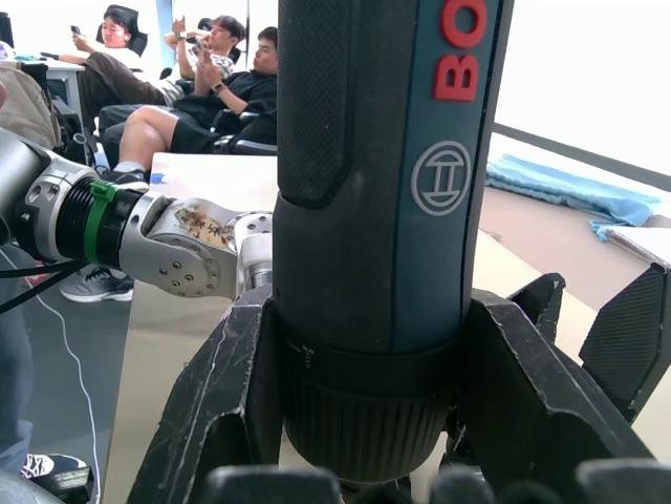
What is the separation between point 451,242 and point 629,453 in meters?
0.04

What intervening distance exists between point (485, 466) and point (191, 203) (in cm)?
24.8

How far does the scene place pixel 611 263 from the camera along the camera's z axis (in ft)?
1.70

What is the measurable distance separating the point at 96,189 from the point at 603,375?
0.916ft

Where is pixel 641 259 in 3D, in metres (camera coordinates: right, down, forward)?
(0.408, 0.017, 0.545)

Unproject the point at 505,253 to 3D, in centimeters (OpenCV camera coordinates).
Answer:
(20.3, 0.8, 48.8)

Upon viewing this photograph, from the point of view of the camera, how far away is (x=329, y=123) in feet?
0.20

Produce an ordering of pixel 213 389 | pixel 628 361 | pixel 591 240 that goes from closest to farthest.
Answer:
pixel 213 389
pixel 628 361
pixel 591 240

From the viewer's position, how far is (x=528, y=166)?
85.5 centimetres

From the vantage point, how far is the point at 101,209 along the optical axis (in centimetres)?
25.7

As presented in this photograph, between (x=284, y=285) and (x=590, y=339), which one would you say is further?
(x=590, y=339)

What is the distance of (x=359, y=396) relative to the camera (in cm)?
7.4

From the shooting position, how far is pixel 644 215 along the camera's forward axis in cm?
65.1

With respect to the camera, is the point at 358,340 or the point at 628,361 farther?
the point at 628,361

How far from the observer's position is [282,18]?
6.4 centimetres

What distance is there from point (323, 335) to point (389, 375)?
0.01 metres

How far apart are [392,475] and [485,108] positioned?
71mm

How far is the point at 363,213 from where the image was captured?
0.06m

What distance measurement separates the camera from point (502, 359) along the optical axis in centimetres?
6.6

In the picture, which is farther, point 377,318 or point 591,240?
point 591,240

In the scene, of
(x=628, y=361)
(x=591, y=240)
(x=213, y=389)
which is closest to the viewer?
(x=213, y=389)

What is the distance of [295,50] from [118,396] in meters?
0.26

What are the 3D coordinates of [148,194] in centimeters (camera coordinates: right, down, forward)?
(-12.1, -3.4, 27.0)
